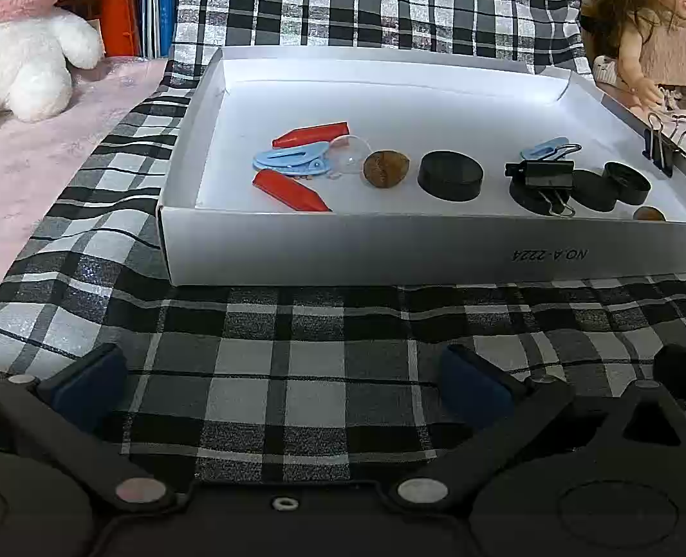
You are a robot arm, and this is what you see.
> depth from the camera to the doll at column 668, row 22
The doll at column 668, row 22 sits about 365 mm away.
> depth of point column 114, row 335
Point column 114, row 335 sits about 154 mm away.
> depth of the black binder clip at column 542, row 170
The black binder clip at column 542, row 170 sits about 229 mm away.
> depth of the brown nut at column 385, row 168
The brown nut at column 385, row 168 sits about 233 mm away.
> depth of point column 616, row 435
Point column 616, row 435 sits about 70 mm away.
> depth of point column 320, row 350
Point column 320, row 350 sits about 164 mm away.
